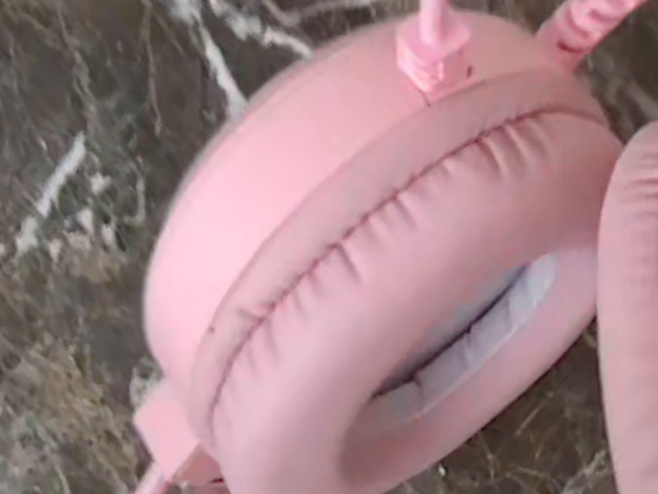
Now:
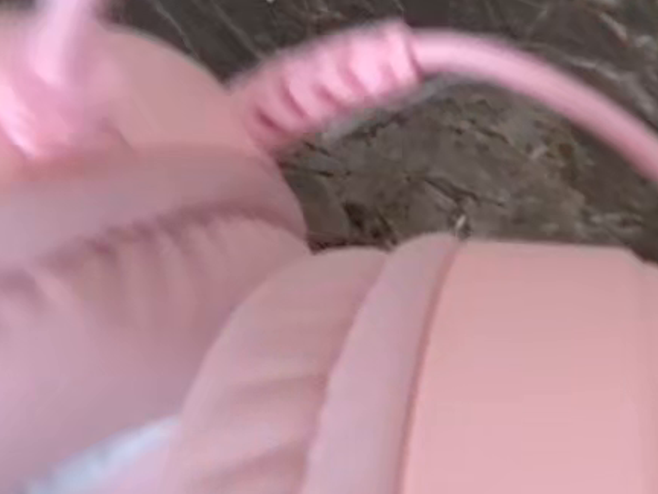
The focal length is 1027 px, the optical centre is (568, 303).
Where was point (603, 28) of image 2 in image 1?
out of view
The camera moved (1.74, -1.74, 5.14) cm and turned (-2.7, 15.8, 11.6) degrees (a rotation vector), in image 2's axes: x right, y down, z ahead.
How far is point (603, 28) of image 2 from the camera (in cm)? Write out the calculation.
Match in image 1: out of view, so can't triangulate
Depth by eye ≈ 19.0 cm
